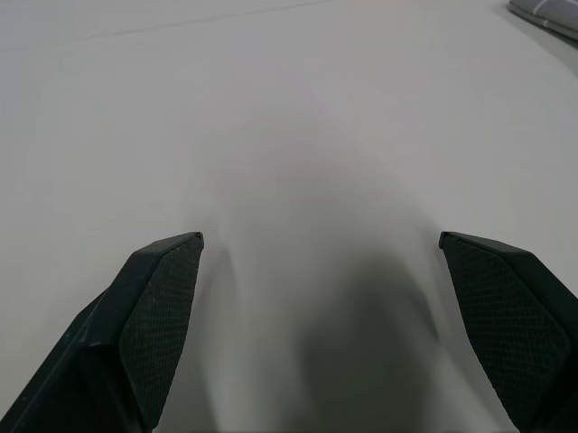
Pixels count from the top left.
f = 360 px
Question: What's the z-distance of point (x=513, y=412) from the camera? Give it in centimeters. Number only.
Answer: 7

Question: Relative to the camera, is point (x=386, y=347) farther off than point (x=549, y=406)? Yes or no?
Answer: Yes.

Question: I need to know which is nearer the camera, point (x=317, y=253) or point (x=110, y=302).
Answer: point (x=110, y=302)

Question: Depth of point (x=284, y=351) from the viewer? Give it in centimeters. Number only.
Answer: 10

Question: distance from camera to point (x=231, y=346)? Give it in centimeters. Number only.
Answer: 10

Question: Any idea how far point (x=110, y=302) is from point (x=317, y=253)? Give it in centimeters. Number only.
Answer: 7

